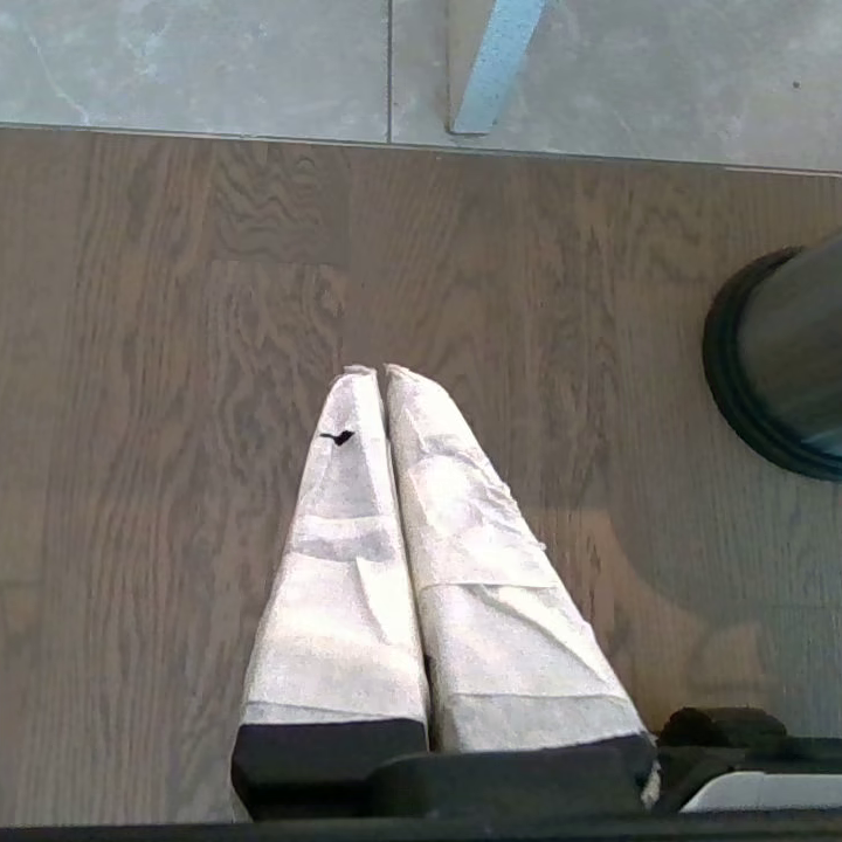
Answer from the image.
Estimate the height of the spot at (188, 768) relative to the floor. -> Approx. 0.0 inches.
